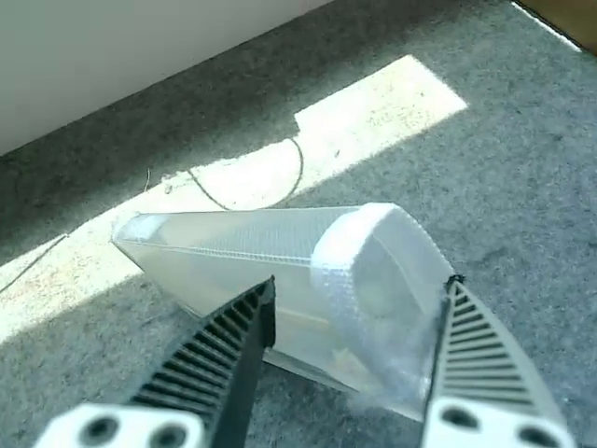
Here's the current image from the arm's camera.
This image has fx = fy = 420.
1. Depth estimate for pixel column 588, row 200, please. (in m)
0.344m
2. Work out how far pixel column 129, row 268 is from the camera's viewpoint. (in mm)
345mm
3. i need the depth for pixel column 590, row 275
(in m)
0.316m
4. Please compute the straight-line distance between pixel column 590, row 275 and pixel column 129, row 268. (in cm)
35.9cm
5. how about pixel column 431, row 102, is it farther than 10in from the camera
yes
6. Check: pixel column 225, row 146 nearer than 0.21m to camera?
no
